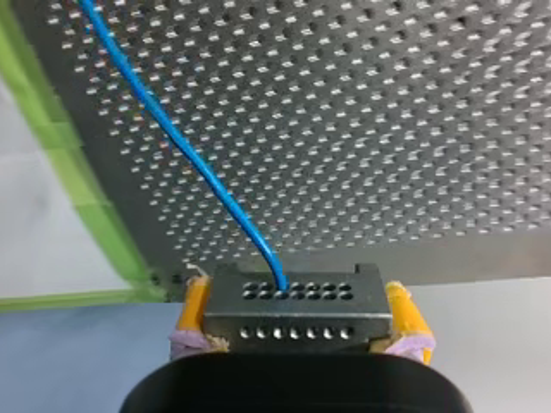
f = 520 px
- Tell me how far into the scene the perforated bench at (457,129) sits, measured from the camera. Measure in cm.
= 40.2
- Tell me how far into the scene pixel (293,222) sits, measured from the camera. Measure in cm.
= 49.6
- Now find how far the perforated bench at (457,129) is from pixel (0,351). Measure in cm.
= 71.9
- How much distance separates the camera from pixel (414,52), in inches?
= 14.6
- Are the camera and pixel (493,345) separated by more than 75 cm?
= No
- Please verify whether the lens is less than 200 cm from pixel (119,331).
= Yes
